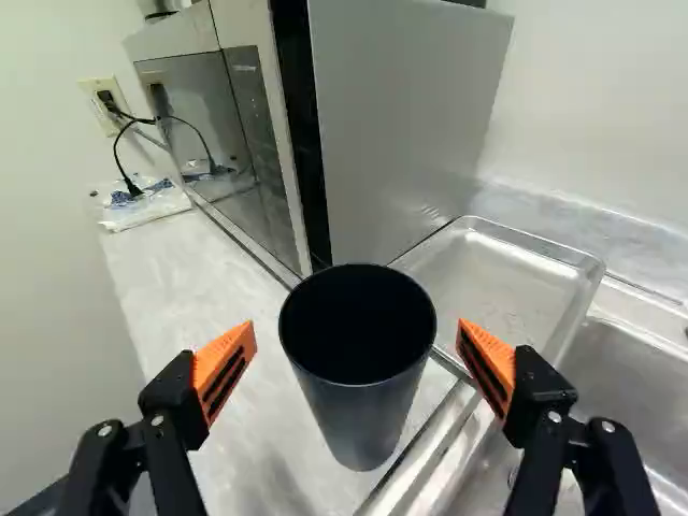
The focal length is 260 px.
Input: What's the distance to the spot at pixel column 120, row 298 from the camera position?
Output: It's roughly 38.6 cm from the lens.
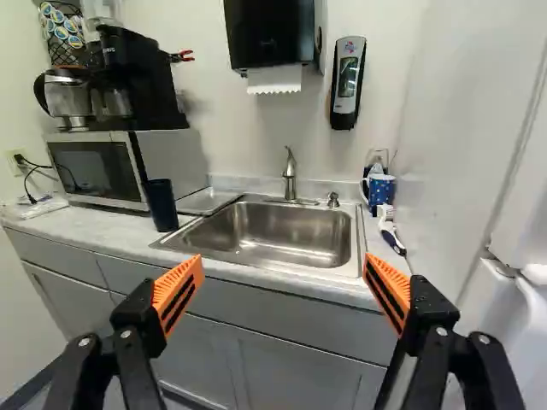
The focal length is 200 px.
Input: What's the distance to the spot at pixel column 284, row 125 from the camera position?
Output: It's roughly 91.6 cm from the lens.
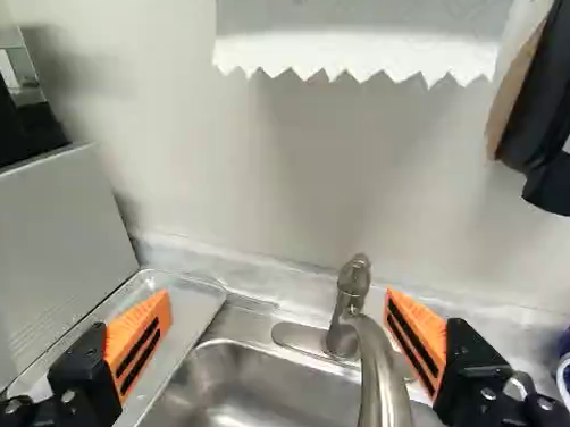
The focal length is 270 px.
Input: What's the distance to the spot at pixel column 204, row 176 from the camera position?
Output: It's roughly 51.2 cm from the lens.
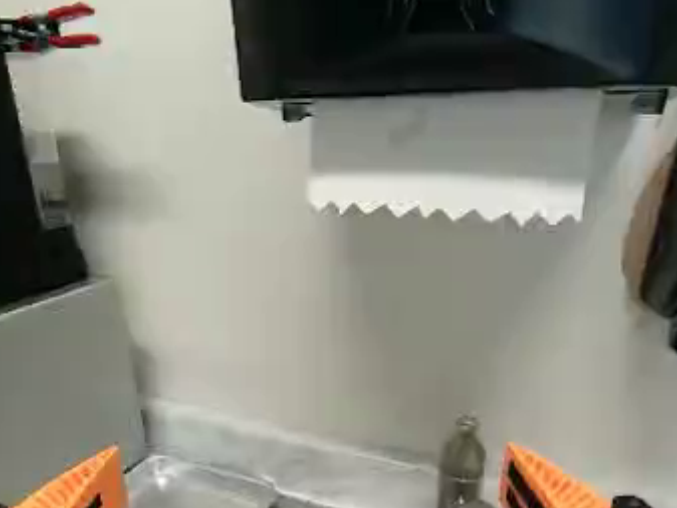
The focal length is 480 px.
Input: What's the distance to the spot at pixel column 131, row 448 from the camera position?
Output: It's roughly 66.0 cm from the lens.
